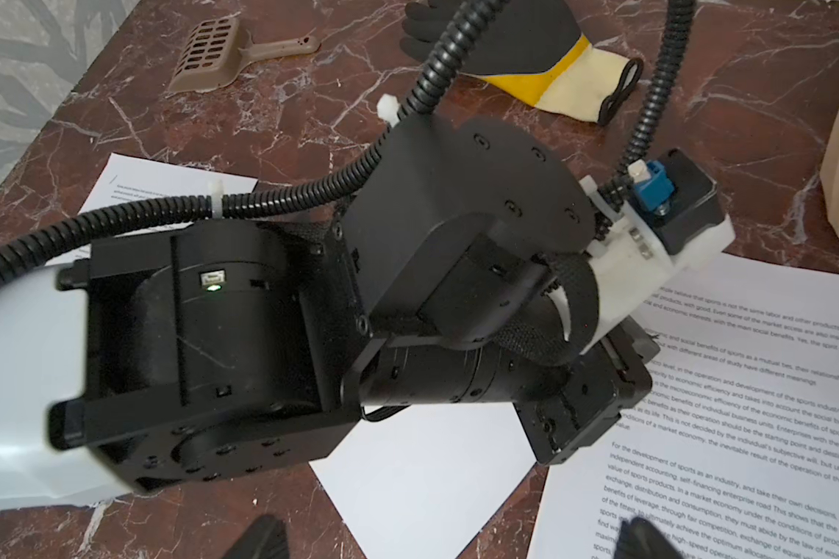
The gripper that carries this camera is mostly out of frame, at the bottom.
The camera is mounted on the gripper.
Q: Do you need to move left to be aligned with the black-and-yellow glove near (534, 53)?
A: No.
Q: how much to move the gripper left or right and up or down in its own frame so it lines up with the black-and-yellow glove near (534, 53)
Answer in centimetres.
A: 7.5 centimetres right; 3.9 centimetres up.
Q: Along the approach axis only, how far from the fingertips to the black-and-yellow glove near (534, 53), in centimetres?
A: 41.7 centimetres.
